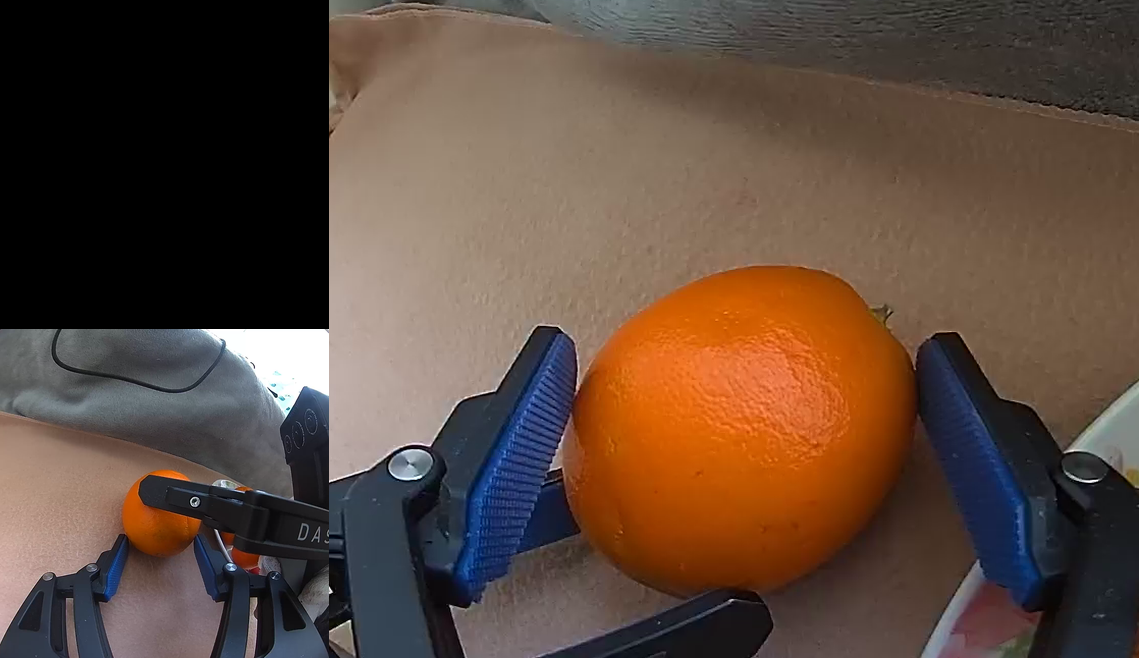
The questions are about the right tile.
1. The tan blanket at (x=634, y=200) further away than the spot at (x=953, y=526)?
Yes
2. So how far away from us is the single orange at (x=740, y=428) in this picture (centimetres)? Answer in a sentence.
In camera coordinates, the single orange at (x=740, y=428) has a depth of 10.3 centimetres.
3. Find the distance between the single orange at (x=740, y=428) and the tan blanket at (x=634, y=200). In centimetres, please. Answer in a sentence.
The straight-line distance between the single orange at (x=740, y=428) and the tan blanket at (x=634, y=200) is 11.9 centimetres.
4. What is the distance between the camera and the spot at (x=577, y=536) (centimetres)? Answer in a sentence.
Seen from the camera, the spot at (x=577, y=536) lies at a depth of 17.0 centimetres.
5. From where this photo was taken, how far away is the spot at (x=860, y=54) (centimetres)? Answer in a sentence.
In camera coordinates, the spot at (x=860, y=54) has a depth of 14.6 centimetres.
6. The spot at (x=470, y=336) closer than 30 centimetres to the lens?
Yes
